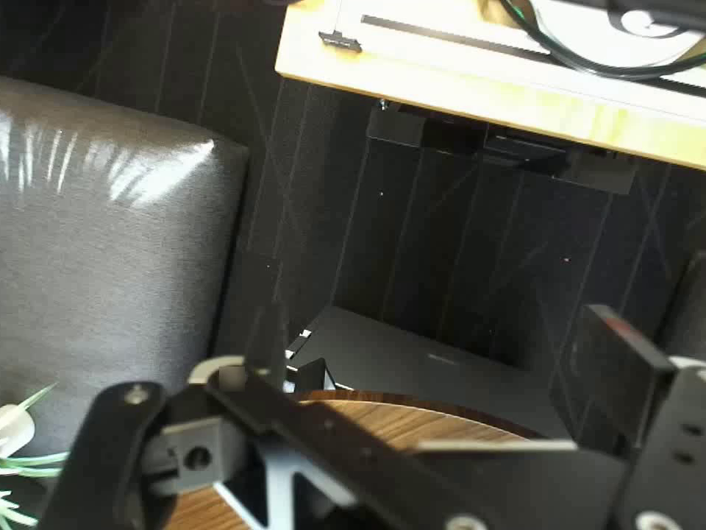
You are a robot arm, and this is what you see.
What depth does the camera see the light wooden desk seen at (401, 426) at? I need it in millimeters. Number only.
426
